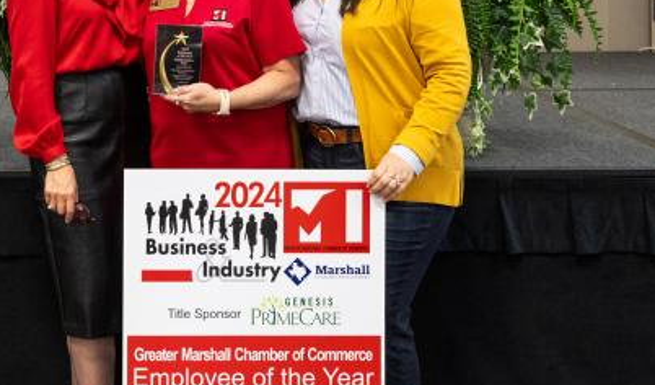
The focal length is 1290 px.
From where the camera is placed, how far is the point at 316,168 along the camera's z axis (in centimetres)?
261

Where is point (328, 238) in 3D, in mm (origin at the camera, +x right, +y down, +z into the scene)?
(1, 88, 2468)

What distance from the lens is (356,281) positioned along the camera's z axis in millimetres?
2489

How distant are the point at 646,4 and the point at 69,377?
17.8 ft

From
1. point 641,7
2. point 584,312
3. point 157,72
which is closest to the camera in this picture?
point 157,72

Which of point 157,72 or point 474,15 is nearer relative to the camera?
point 157,72

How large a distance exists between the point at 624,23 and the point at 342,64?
545 centimetres

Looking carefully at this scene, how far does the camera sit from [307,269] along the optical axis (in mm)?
2484

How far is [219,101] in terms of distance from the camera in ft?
7.93

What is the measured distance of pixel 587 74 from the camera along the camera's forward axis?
19.9 ft

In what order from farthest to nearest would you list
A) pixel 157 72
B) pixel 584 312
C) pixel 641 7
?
pixel 641 7 > pixel 584 312 > pixel 157 72

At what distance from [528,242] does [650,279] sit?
29 centimetres

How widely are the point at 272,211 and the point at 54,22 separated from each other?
22.2 inches

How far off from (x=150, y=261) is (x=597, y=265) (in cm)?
110

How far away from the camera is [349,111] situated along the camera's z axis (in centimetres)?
253

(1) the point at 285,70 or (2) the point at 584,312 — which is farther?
(2) the point at 584,312

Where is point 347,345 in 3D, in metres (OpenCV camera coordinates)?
(0.04, 0.29, 2.51)

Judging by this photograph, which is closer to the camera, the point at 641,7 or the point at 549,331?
the point at 549,331

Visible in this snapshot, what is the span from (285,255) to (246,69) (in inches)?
14.4

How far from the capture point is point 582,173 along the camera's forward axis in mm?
3009

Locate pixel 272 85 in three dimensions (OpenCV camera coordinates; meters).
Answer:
(-0.10, -0.20, 2.47)

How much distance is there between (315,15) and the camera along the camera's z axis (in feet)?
8.36

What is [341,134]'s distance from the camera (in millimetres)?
2544
